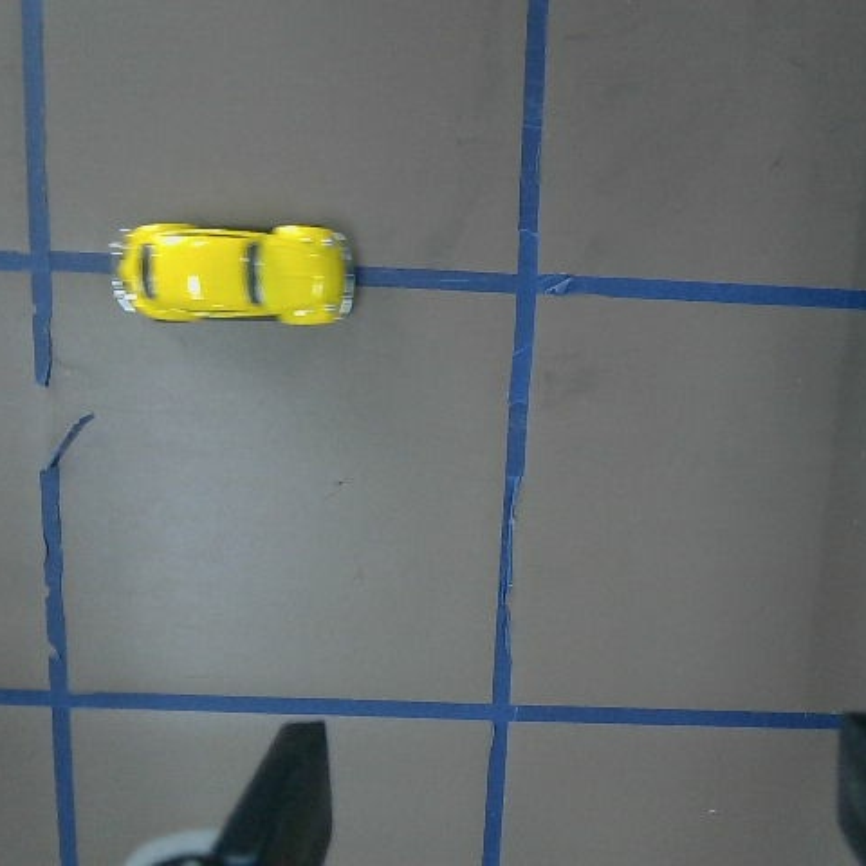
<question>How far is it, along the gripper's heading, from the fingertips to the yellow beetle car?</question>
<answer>9.9 inches</answer>
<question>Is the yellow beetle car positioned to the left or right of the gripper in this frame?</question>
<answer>left</answer>
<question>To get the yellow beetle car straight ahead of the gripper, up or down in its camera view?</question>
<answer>up</answer>
